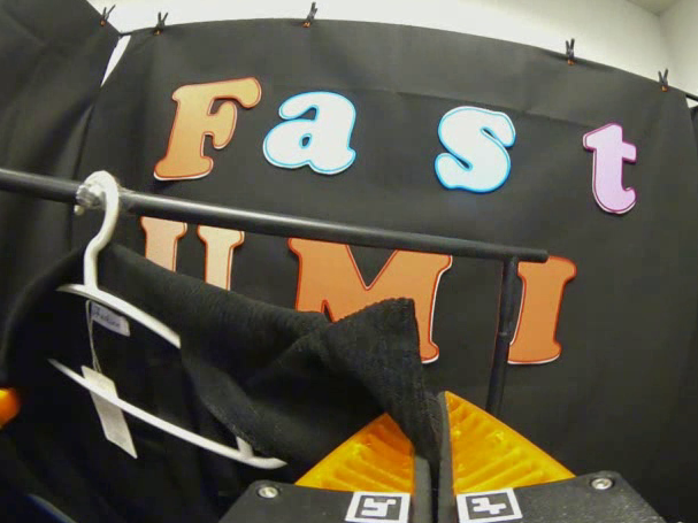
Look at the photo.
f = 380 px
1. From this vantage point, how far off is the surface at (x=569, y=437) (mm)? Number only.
803
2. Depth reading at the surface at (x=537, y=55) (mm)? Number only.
898
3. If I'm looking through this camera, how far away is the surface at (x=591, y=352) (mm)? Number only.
812
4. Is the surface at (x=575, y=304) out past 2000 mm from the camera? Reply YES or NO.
NO
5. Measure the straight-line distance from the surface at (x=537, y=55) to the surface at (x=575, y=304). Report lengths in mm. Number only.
904
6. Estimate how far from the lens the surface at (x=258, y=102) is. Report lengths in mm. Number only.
934
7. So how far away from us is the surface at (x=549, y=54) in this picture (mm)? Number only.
897
